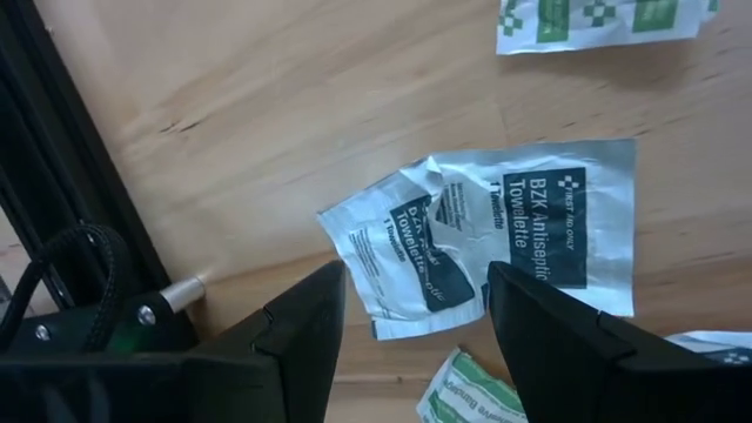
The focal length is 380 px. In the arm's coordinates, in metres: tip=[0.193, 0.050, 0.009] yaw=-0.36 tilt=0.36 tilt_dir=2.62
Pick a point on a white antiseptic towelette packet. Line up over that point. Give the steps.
White antiseptic towelette packet: at (525, 206)
Where the gripper would land: (426, 262)
Gap right in the image ≈ 0.028 m
Gap up in the image ≈ 0.022 m
Image right, in the arm's axes = (cos(yaw), sin(yaw)) = (cos(-0.36), sin(-0.36)) = (0.936, -0.352)
Image up, in the arm's axes = (-sin(yaw), cos(yaw)) = (0.352, 0.936)
Move = gap right × image right + gap up × image up = 0.028 × (0.936, -0.352) + 0.022 × (0.352, 0.936) = (0.034, 0.011) m
Target = tip + move = (0.193, 0.050) + (0.034, 0.011) = (0.227, 0.061) m
Distance to move = √(0.034² + 0.011²) = 0.036 m
Lined up before moving (within 0.02 m)? 0.036 ≥ 0.02, so no
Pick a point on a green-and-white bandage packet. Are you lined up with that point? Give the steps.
Green-and-white bandage packet: at (544, 25)
Where the gripper would land: (426, 262)
Gap right in the image ≈ 0.028 m
Gap up in the image ≈ 0.068 m
Image right, in the arm's axes = (cos(yaw), sin(yaw)) = (cos(-0.36), sin(-0.36)) = (0.936, -0.352)
Image up, in the arm's axes = (-sin(yaw), cos(yaw)) = (0.352, 0.936)
Move = gap right × image right + gap up × image up = 0.028 × (0.936, -0.352) + 0.068 × (0.352, 0.936) = (0.050, 0.054) m
Target = tip + move = (0.193, 0.050) + (0.050, 0.054) = (0.243, 0.104) m
Distance to move = √(0.050² + 0.054²) = 0.074 m
Lined up (within 0.02 m)? 0.074 ≥ 0.02, so no
